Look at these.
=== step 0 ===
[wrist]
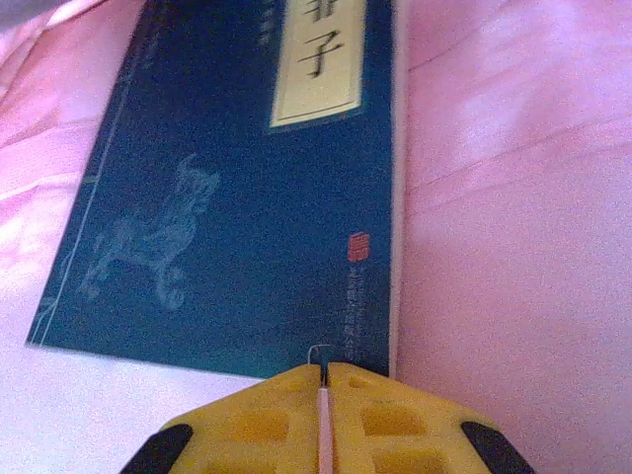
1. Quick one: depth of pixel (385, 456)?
58 mm
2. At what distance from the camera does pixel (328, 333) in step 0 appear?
110 mm
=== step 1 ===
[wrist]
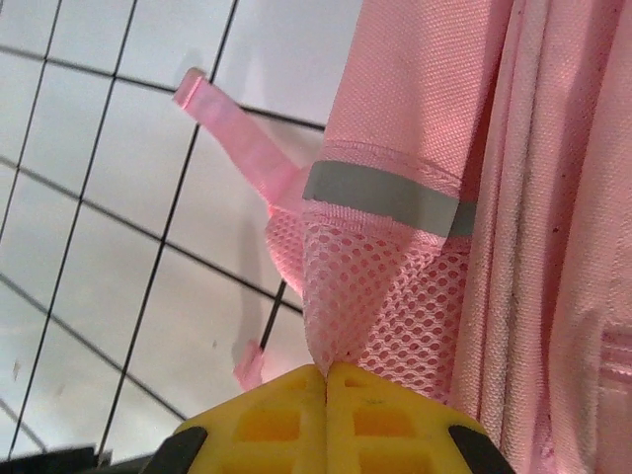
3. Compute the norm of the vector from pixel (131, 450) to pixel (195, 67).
268 mm
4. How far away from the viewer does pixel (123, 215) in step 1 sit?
286 mm
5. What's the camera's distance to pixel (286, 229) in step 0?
128 mm
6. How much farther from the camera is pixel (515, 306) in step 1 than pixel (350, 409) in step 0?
66 mm
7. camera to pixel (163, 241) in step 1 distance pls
267 mm
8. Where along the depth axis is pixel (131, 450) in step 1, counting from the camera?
270 mm
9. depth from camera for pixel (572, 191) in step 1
134 mm
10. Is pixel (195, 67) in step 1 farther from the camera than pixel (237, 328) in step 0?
Yes
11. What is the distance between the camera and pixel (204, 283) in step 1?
249 mm
